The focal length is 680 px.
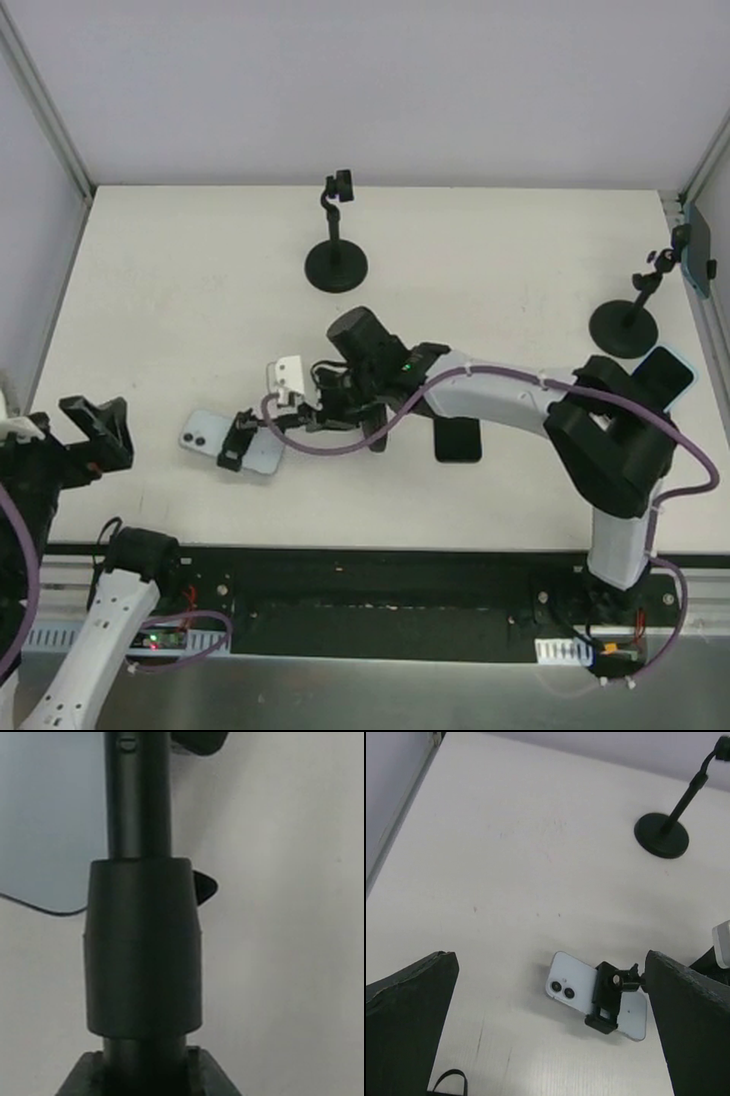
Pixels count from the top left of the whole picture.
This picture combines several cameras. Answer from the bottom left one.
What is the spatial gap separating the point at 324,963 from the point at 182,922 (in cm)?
9.4

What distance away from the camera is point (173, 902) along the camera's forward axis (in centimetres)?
12.0

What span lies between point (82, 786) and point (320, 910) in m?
0.08

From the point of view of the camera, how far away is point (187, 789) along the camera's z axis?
0.645ft

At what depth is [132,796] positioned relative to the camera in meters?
0.12

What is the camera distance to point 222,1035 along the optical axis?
0.20 metres

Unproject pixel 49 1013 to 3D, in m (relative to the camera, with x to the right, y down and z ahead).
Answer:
(-0.038, 0.028, 0.186)

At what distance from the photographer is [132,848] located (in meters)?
0.12

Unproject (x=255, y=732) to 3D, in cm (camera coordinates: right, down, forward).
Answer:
(1.9, -5.2, 20.1)

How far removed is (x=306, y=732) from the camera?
20.5cm

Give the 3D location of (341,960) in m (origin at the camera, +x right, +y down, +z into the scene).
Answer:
(0.046, 0.014, 0.206)

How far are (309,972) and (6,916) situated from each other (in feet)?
0.29

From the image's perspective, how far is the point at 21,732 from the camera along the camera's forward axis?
15.4 centimetres

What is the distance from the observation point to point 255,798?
0.20 meters

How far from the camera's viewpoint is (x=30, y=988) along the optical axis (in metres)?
0.18
